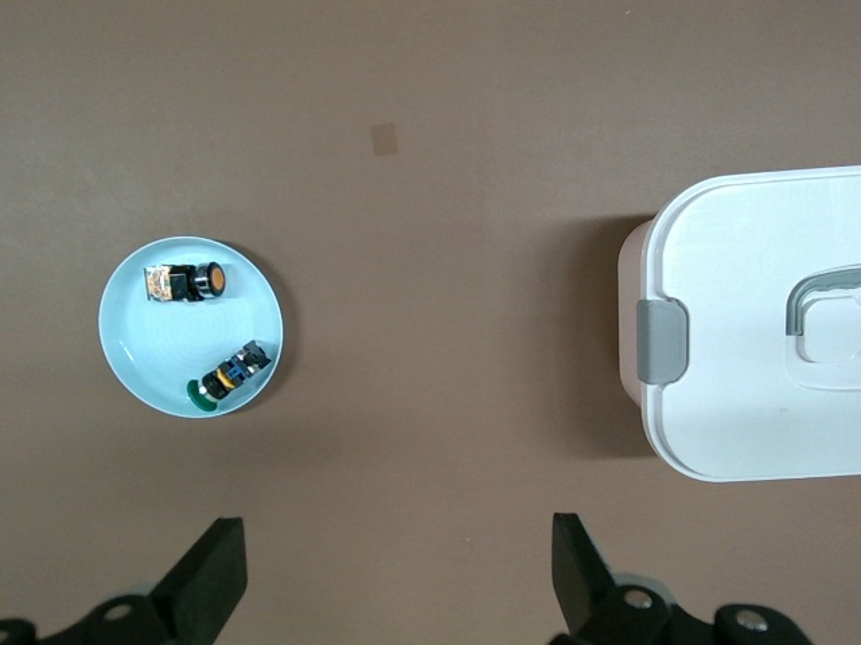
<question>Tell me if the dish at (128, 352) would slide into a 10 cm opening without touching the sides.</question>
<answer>no</answer>
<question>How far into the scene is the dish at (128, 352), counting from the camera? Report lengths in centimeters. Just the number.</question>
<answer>53.8</answer>
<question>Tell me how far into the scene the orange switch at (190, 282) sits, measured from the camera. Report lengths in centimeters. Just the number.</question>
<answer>50.5</answer>
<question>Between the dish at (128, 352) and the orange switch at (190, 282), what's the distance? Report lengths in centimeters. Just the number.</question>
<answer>11.1</answer>
